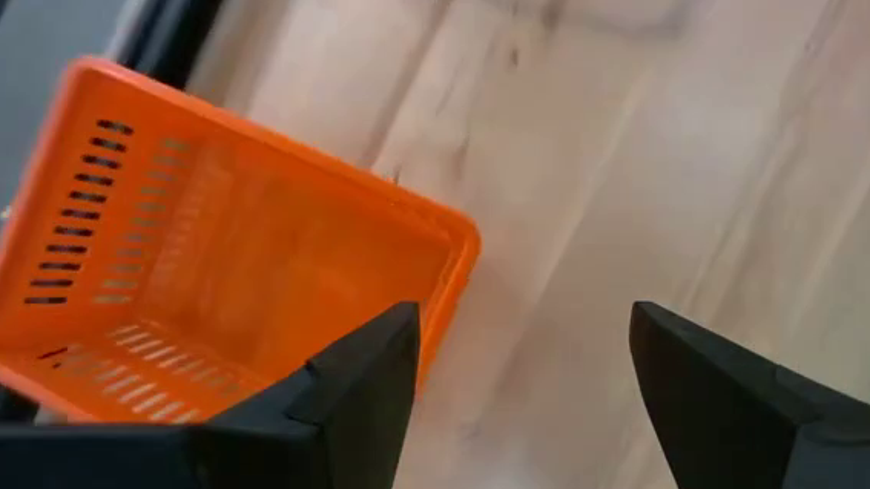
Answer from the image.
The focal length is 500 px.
lateral correction for the red-orange basket near (x=206, y=249) ... Left
end effector to the red-orange basket near (x=206, y=249) axial ... 11 cm
